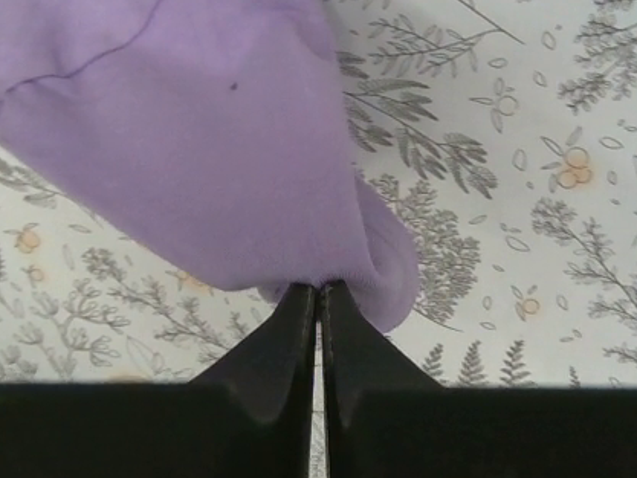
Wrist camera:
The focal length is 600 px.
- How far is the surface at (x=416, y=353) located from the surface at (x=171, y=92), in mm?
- roughly 167mm
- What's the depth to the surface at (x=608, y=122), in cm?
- It's about 23.8cm away.
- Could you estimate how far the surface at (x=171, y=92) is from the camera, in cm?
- The surface at (x=171, y=92) sits about 23.9cm away.
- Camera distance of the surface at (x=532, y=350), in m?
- The camera is 0.286m from the surface at (x=532, y=350).
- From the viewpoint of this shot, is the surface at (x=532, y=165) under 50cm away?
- yep
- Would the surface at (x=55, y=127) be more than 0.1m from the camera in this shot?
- yep
